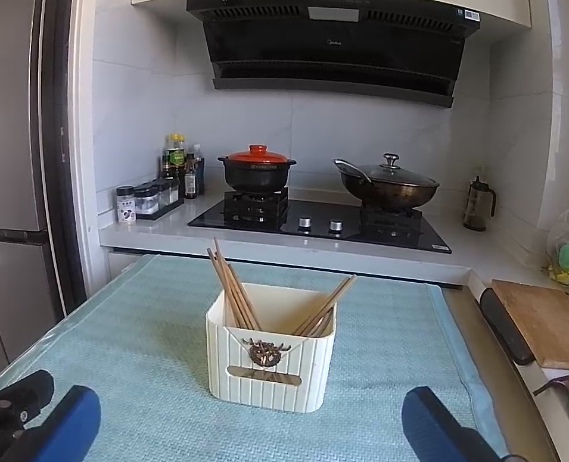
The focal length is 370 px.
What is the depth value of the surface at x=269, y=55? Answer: 117.1 centimetres
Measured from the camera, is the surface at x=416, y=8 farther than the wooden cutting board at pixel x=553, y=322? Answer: yes
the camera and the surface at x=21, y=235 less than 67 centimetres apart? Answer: no
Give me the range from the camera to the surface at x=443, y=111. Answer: 127.1 centimetres
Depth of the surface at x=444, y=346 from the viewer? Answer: 61.1 centimetres
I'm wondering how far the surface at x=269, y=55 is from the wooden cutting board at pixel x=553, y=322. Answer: 113.8 centimetres
